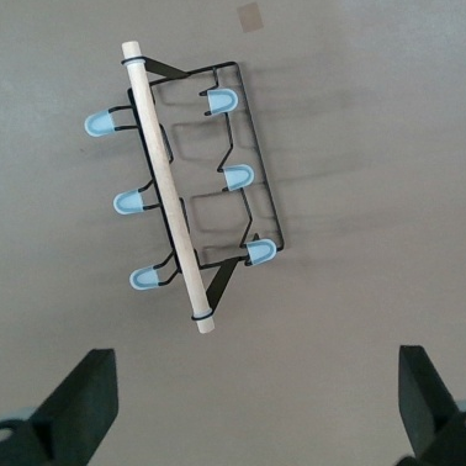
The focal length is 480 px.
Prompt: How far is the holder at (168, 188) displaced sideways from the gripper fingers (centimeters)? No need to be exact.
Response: Approximately 9 cm left.

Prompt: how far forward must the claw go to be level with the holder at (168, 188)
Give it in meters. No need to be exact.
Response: Still 0.22 m.

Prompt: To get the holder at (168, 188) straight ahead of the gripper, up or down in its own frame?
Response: The gripper should go up.

